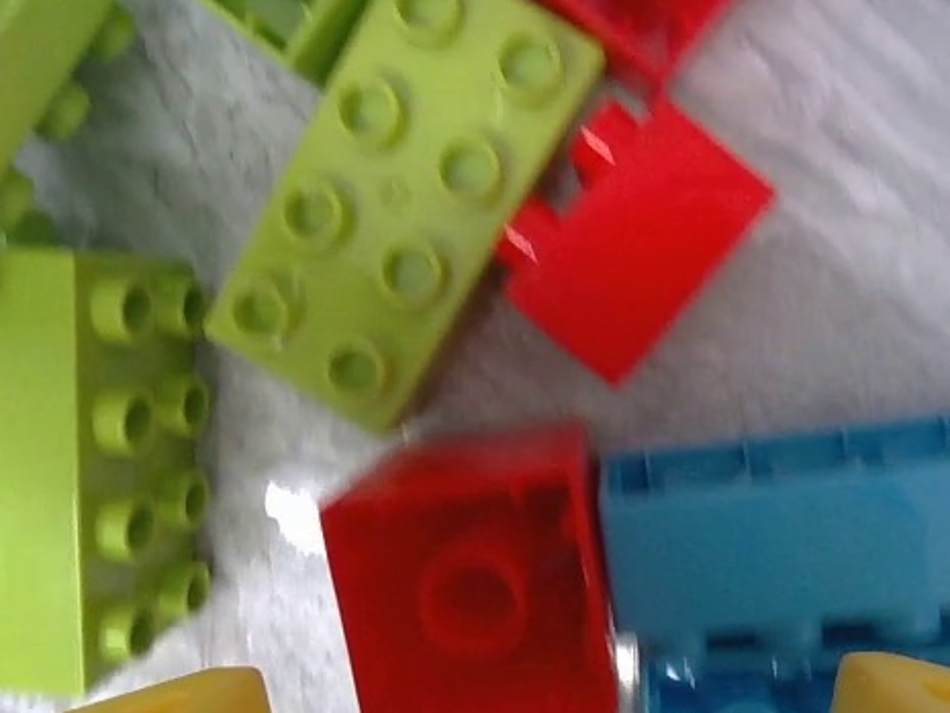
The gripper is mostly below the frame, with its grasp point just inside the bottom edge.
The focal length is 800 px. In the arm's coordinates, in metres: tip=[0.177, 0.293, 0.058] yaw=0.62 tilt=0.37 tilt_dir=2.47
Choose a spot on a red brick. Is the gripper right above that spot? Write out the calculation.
Red brick: at (479, 583)
Going straight down, the gripper lands at: (553, 689)
Error right in the image ≈ -0.010 m
Error up in the image ≈ 0.012 m
Image right, in the arm's axes = (cos(yaw), sin(yaw)) = (cos(0.62), sin(0.62)) = (0.814, 0.581)
Image up, in the arm's axes = (-sin(yaw), cos(yaw)) = (-0.581, 0.814)
Move = error right · image right + error up · image up = -0.010 · (0.814, 0.581) + 0.012 · (-0.581, 0.814) = (-0.015, 0.004) m
New position = tip + move = (0.177, 0.293) + (-0.015, 0.004) = (0.162, 0.297) m
Length of the move = √((-0.015)² + 0.004²) = 0.016 m
Lined up (within 0.02 m)? 0.016 < 0.02, so yes
